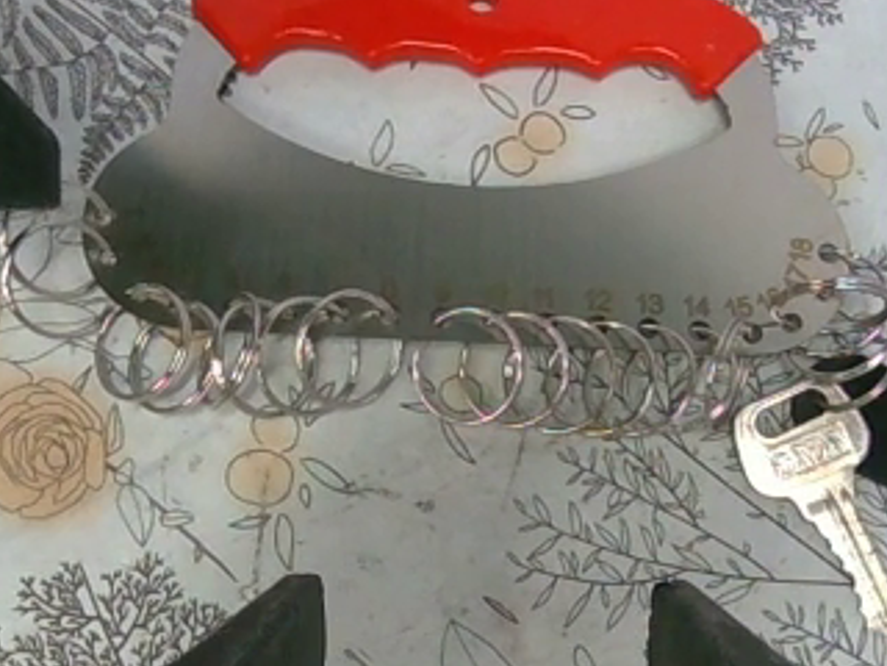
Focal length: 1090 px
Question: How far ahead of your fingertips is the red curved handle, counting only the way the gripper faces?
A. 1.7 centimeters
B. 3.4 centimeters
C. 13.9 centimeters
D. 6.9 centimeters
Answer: C. 13.9 centimeters

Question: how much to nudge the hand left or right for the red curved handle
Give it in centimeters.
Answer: 0.3 centimeters left.

